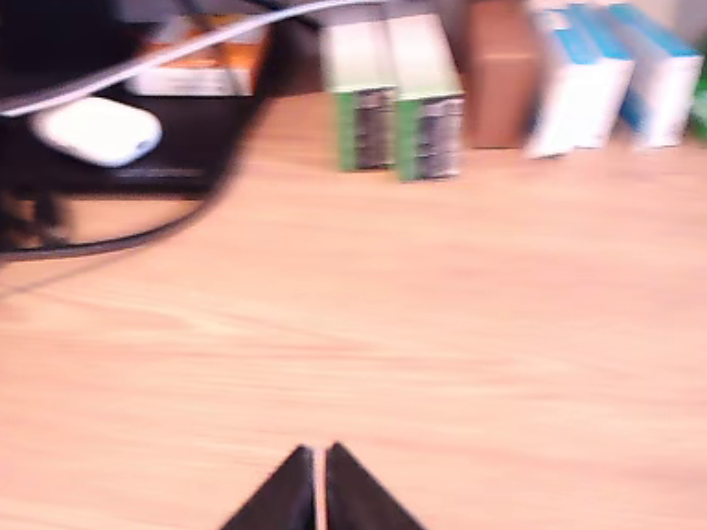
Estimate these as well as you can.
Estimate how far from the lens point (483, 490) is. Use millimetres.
293 millimetres.
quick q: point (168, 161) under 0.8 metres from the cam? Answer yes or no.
Yes.
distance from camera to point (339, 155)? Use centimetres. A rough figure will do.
48 centimetres.
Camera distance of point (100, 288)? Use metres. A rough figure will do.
0.37 metres.
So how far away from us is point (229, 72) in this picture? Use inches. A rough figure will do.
20 inches.
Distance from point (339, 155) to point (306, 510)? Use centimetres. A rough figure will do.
38 centimetres.
